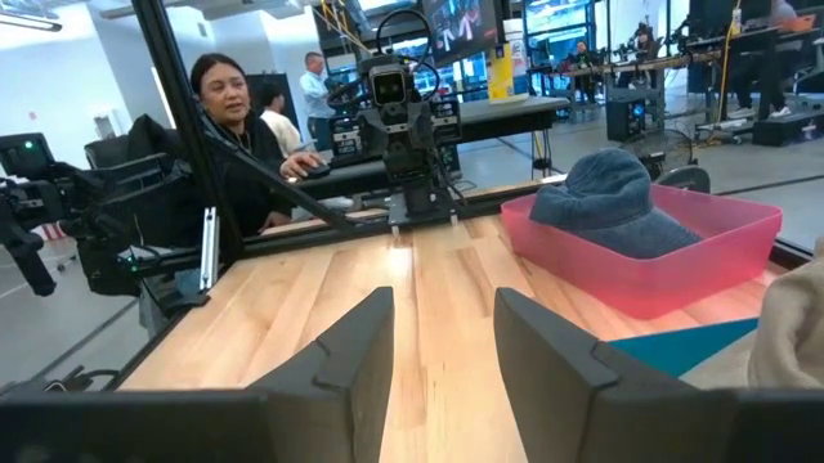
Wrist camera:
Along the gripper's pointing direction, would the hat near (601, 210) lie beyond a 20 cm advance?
yes

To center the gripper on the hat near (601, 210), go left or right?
right

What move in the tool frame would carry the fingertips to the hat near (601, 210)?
19.5 cm to the right, 7.9 cm down and 33.5 cm forward

